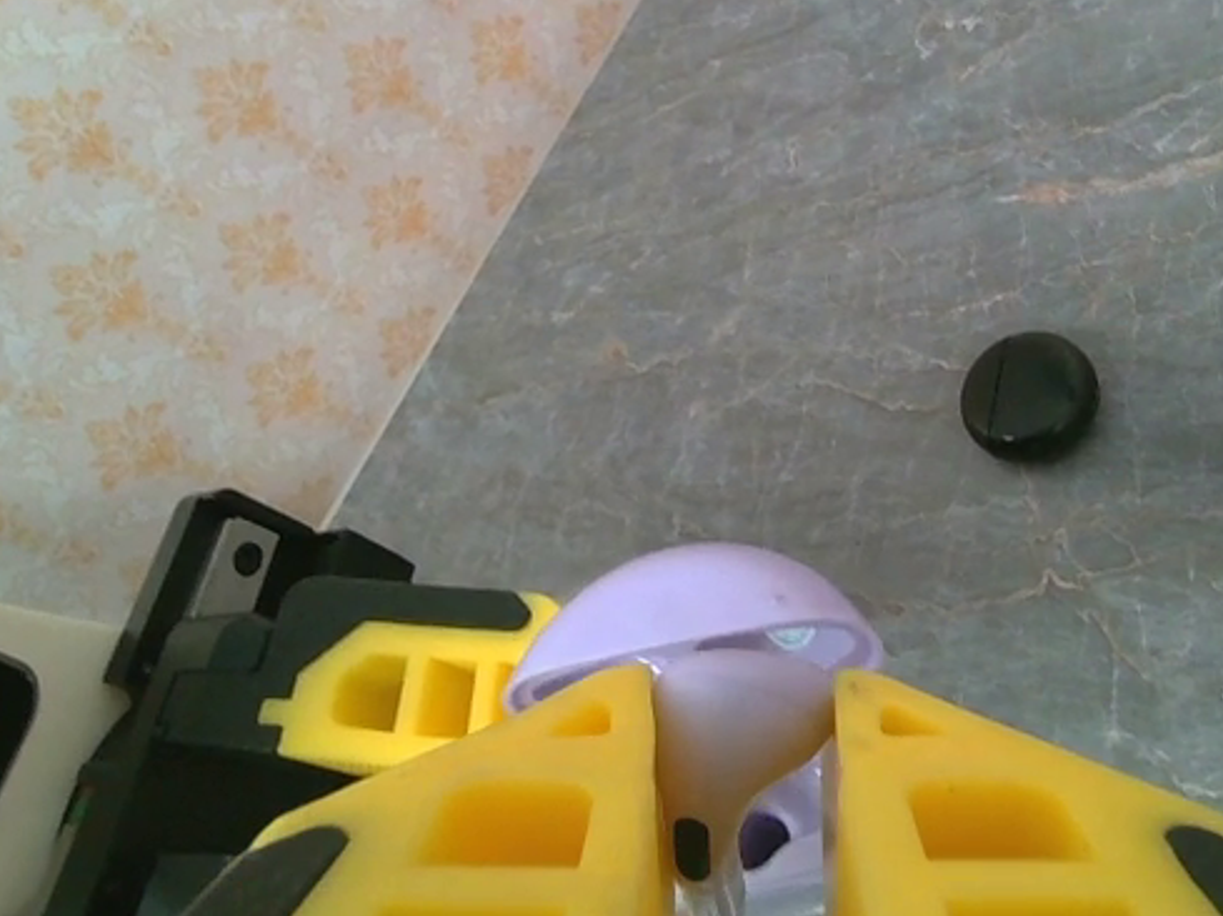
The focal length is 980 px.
**To land on the black case near (1029, 396), should the open lilac charging case near (694, 611) move up or down on screen?**
up

**To end up at the black case near (1029, 396), should the open lilac charging case near (694, 611) be nudged left or right?**
right

**Okay, so there's the open lilac charging case near (694, 611). Is the black case near (1029, 396) closer to the camera than that, or farther?**
farther

**Would the black case near (1029, 396) be narrow enough to fit between fingers spread 3cm apart?**
no

